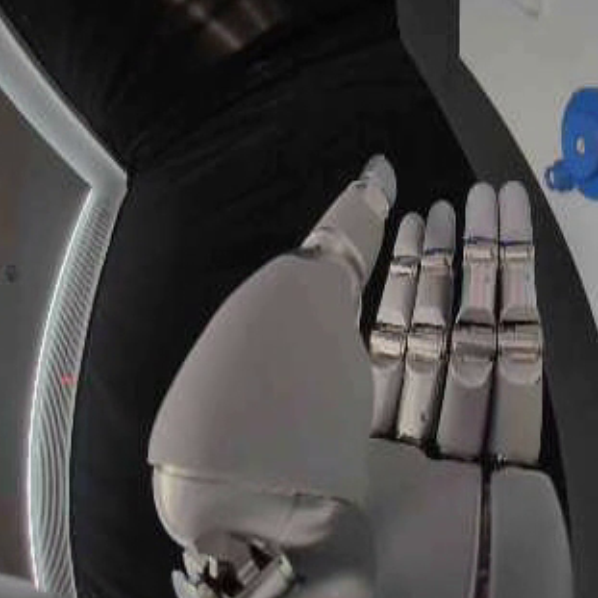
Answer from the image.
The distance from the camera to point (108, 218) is 145 cm.
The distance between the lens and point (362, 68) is 89 cm.
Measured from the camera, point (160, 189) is 128 cm away.
